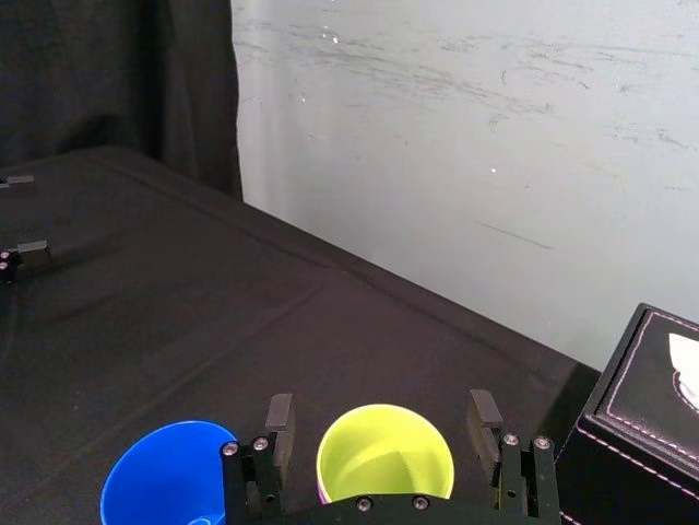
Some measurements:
Prompt: Estimate the camera's range to the spot at (x=69, y=152).
Response: Roughly 0.742 meters from the viewpoint.

Prompt: Estimate the camera's range to the spot at (x=462, y=422).
Response: Roughly 0.326 meters from the viewpoint.

Prompt: Estimate the camera's range to the spot at (x=270, y=377).
Response: Roughly 0.356 meters from the viewpoint.

